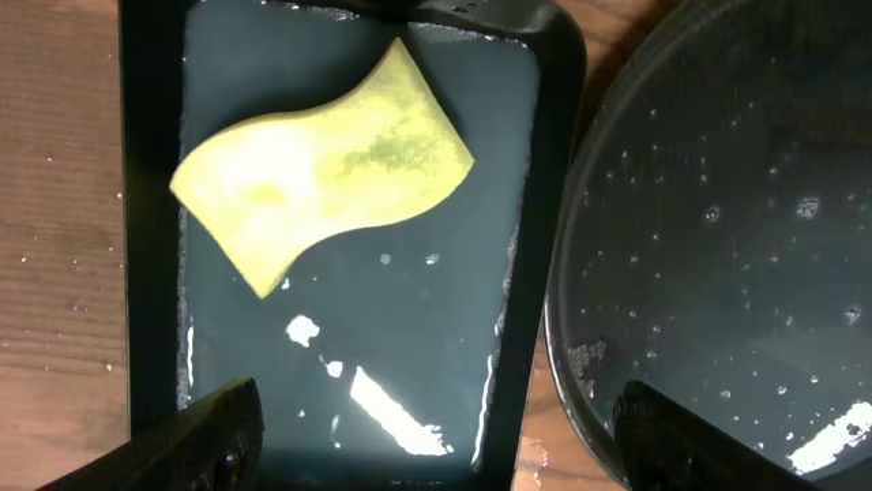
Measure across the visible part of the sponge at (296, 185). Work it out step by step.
Real size ≈ 11.8 cm
Endpoints: (209, 232), (442, 107)
Apparent size = √((442 - 209)² + (232 - 107)²) = 264 px
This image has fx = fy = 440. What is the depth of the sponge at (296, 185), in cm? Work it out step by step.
Depth = focal length · real size / apparent size = 440 · 11.8 / 264 = 19.7 cm
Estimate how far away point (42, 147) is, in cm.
20.8
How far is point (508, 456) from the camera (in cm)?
24.1
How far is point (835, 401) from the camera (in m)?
0.294
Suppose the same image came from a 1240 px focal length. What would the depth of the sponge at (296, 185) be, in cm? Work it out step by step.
Depth = focal length · real size / apparent size = 1240 · 11.8 / 264 = 55.4 cm
